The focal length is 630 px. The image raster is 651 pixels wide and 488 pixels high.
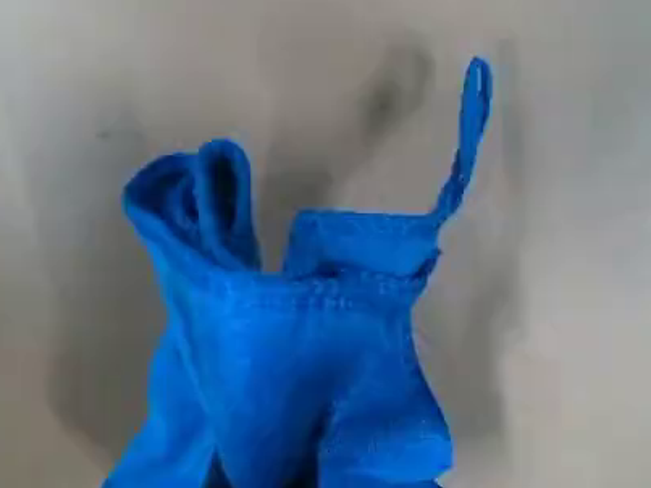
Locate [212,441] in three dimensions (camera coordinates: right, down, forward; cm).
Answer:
(-2.5, 4.4, 13.6)

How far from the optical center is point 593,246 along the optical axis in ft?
0.711

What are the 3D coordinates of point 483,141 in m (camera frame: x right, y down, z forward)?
(0.052, -0.034, 0.210)

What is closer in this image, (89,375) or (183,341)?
(183,341)

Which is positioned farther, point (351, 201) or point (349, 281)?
point (351, 201)

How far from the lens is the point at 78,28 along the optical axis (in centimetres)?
20.9

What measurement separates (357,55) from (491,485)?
16.8cm

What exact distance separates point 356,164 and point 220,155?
3.25 inches

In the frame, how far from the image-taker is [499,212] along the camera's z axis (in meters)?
0.216

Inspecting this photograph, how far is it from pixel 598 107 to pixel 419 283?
0.111m

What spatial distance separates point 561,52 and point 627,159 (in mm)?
42

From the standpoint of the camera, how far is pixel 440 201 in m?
0.198

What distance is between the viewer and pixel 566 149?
0.687 ft

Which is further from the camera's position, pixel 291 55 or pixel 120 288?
pixel 120 288

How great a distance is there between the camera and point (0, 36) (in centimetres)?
21.1

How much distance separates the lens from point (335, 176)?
0.710ft

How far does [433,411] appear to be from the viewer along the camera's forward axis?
5.88 inches

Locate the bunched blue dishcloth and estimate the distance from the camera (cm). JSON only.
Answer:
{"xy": [278, 377], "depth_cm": 12.2}
